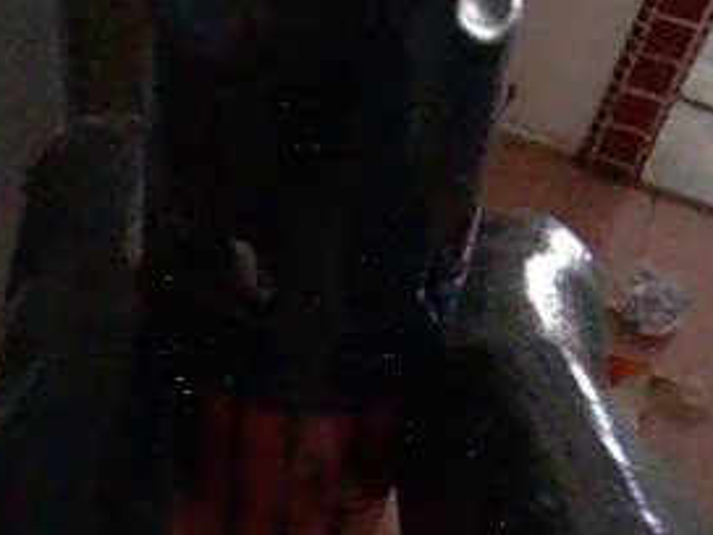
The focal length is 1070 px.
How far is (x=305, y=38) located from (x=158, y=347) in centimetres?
2.8

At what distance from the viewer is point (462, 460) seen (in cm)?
7.5

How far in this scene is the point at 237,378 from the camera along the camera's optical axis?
0.075 m

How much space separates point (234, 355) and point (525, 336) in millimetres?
21

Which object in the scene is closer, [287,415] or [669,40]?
[287,415]

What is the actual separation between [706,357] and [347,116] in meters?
1.174

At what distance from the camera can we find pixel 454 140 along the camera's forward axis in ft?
0.215

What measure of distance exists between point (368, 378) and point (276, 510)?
1.8 cm

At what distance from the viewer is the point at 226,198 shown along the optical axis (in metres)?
0.065

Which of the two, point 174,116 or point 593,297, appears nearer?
point 174,116

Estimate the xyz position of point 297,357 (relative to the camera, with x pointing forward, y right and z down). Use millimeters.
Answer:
(73, -4, 6)

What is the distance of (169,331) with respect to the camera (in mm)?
76

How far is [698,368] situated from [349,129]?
3.800ft

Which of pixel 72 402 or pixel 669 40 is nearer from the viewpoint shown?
pixel 72 402

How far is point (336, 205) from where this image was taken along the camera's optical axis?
64 millimetres

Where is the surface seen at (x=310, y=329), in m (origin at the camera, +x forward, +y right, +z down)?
(0.071, -0.003, 0.004)

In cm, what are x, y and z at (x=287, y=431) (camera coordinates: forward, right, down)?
(7.9, -0.5, 1.2)

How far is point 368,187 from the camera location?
0.064 meters

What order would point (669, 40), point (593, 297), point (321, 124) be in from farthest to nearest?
point (669, 40)
point (593, 297)
point (321, 124)

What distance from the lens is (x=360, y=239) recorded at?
66 millimetres

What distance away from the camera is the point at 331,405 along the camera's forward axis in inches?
3.03

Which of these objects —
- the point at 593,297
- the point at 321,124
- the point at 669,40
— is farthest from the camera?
the point at 669,40
